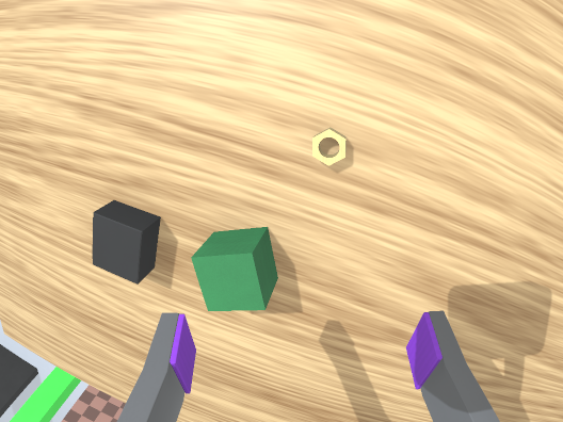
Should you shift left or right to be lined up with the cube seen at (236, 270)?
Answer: I'm going with left.
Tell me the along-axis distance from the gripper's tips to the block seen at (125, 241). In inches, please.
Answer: The block seen at (125, 241) is 3.2 inches ahead.
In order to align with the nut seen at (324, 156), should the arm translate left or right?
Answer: Pretty sure it's right.
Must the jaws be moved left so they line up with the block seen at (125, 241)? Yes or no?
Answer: Yes.
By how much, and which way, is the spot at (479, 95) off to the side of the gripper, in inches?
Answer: For the spot at (479, 95): 3.6 inches to the right.
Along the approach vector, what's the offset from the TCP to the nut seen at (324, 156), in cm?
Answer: Roughly 9.0 centimetres.
